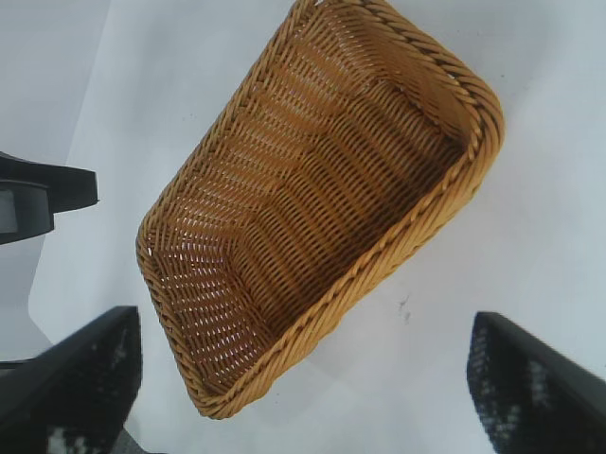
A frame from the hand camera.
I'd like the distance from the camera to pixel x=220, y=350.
about 37.7 centimetres

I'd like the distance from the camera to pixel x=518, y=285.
about 30.0 centimetres

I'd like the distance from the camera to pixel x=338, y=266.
about 37.8 centimetres

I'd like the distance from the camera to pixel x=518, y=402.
about 9.8 centimetres

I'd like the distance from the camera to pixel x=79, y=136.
about 68.1 centimetres

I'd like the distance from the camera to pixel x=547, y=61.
about 31.4 centimetres

